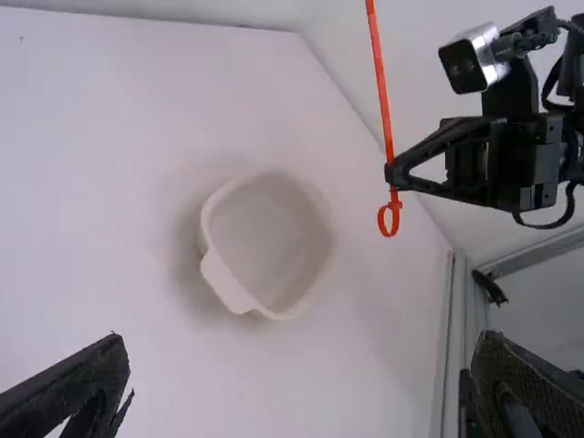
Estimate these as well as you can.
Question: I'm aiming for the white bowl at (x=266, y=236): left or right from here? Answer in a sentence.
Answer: The white bowl at (x=266, y=236) is positioned to the gripper's left.

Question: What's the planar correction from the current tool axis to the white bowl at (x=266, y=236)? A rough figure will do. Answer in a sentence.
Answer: To line the gripper up with the white bowl at (x=266, y=236) in its own frame, it should move 4 centimeters to the left and 13 centimeters down.

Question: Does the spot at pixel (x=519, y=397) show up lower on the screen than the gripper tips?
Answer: Yes.

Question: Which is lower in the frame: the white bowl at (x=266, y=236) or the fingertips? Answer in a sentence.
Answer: The fingertips are lower in the frame.

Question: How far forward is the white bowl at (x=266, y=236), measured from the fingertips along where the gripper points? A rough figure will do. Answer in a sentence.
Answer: The forward distance from the fingertips along the gripper's pointing direction to the white bowl at (x=266, y=236) is 31 centimeters.

